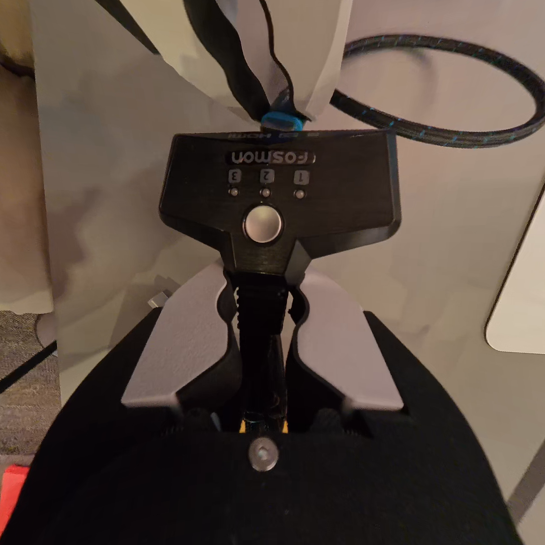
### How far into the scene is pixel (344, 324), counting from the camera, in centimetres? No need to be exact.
Close to 9 cm.

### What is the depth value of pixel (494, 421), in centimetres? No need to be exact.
The depth is 31 cm.

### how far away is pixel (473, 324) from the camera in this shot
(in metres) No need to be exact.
Estimated at 0.27 m.

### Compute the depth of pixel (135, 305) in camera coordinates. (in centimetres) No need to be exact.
About 21 cm.

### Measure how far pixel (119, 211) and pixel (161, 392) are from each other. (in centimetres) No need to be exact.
Approximately 17 cm.

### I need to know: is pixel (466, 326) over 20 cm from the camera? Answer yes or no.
Yes.

